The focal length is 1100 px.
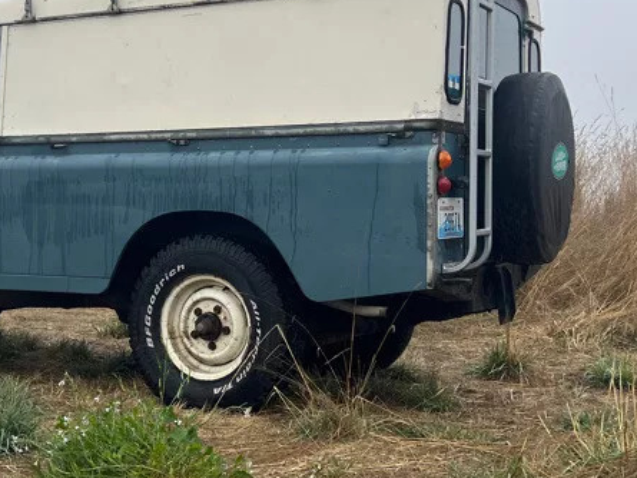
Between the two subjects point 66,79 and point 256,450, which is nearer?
point 256,450

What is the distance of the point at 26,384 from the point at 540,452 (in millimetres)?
3181

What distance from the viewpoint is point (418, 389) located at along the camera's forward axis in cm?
628

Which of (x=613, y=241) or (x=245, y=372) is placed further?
(x=613, y=241)

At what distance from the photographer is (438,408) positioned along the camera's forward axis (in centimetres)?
592

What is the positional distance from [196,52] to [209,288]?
1.26m

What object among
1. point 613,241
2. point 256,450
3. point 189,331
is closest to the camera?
point 256,450

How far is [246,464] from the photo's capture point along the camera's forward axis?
4356 mm

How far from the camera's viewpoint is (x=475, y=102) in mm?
5503

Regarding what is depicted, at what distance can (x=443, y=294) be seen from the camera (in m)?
5.37

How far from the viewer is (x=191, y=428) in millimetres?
3914

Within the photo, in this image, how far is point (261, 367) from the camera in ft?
17.8

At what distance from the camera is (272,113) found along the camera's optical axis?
18.5ft

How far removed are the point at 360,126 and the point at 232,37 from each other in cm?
89

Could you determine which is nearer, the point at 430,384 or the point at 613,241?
the point at 430,384

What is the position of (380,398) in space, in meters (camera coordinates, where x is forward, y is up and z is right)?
(6.08, -0.87, 0.33)

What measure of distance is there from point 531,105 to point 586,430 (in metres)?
1.67

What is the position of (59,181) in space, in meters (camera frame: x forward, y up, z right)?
(5.99, 0.32, -1.44)

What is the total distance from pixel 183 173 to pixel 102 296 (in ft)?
3.14

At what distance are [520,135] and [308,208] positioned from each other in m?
1.17

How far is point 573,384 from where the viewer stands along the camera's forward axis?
6.96m

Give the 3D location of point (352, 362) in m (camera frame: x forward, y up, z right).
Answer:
(6.52, -0.73, 0.20)

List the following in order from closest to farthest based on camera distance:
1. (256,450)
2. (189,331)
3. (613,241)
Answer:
(256,450)
(189,331)
(613,241)
